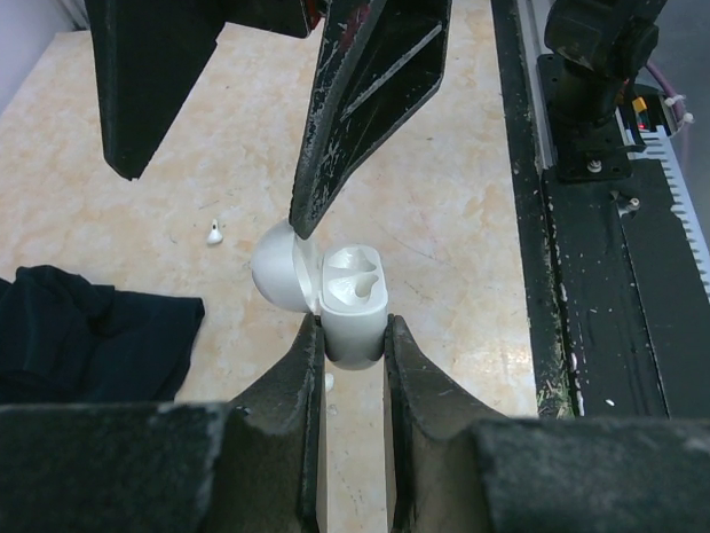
Would you say pixel x=597, y=362 lies more than 600 mm from where the camera is? Write 1 for yes and 0 for no.
Answer: 0
Quick one: depth of pixel x=349, y=261 (mm)? A rough figure will do.
Answer: 132
If you measured straight from pixel x=263, y=80 to pixel x=597, y=362 with a ruler, what would you get (mm)? A rough figure will do.
Answer: 522
